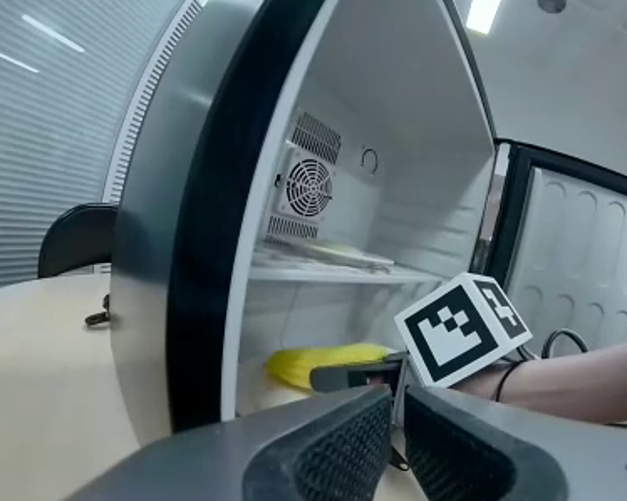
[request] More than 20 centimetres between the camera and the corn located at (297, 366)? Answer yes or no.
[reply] yes
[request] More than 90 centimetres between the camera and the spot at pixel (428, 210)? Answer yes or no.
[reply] no
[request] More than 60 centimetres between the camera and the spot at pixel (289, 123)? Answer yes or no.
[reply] no
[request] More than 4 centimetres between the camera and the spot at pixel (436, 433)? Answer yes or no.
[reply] yes
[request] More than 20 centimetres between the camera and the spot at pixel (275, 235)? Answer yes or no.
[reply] yes
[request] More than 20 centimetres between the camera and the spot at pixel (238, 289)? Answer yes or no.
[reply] no
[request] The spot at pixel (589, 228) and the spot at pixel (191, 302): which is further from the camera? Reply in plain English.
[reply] The spot at pixel (589, 228) is deeper.
